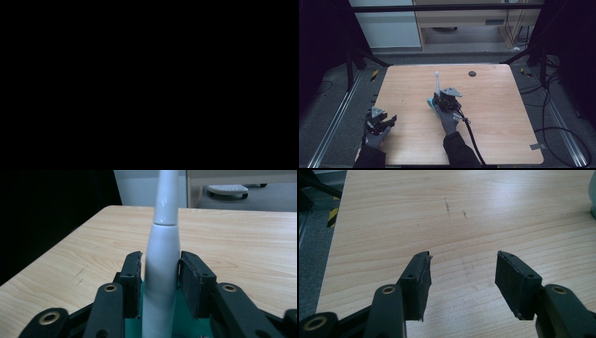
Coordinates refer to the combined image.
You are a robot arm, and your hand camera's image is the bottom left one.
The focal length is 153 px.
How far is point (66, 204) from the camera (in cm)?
113.8
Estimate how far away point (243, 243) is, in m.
0.28
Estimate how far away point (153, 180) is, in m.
1.22
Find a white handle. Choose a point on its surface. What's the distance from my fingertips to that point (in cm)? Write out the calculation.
Where the fingertips would meet: at (160, 262), depth ≈ 11.2 cm
White handle: at (162, 250), depth ≈ 9.0 cm
Ahead = object depth - fingertip depth = 9.0 - 11.2 = -2.2 cm
Right of the fingertips ≈ 0.0 cm
Down from the fingertips ≈ -0.8 cm
Distance = √(ahead² + right² + down²) = √((-2.2)² + 0.0² + (-0.8)²) = 2.3 cm
